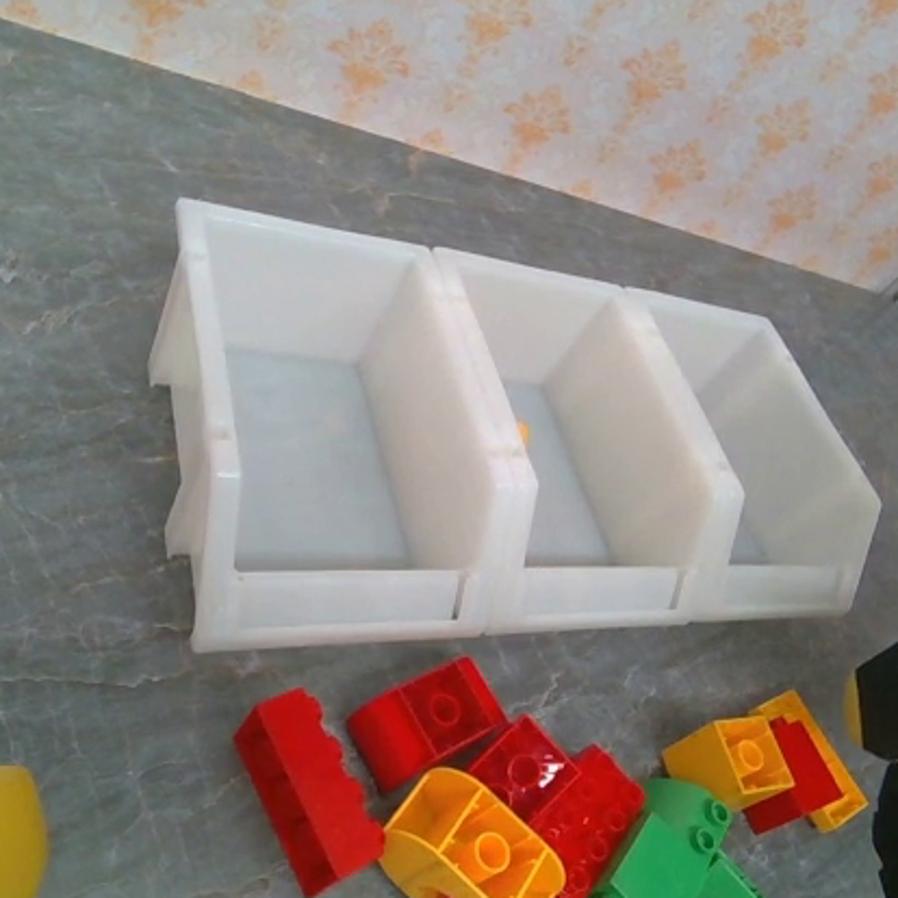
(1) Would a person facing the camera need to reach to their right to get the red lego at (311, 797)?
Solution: yes
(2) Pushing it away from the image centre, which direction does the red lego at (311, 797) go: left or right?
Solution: left
